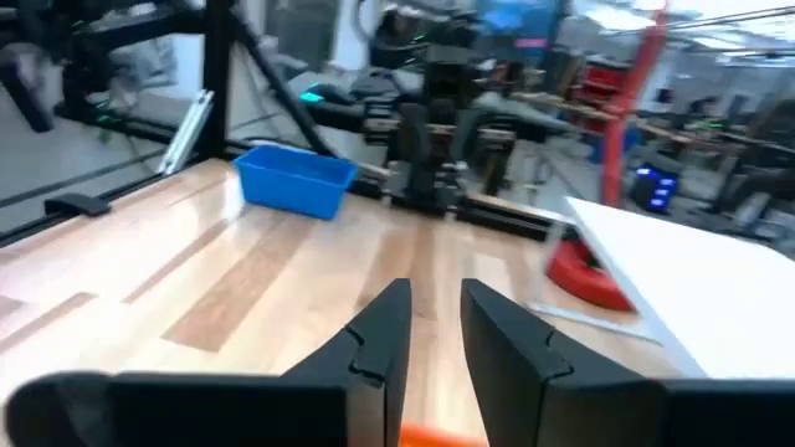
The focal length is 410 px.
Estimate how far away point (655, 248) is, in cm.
33.8
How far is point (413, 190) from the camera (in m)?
0.662
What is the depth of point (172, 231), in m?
0.457
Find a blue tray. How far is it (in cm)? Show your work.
Location: (293, 180)
Edges: (237, 168), (344, 191)
Span in the image = sqrt((344 - 237)^2 + (191 - 168)^2) = 109 px
Physical span ≈ 14.2 cm
Depth = focal length * physical span / span in the image = 410 * 14.2 / 109 = 53.4 cm
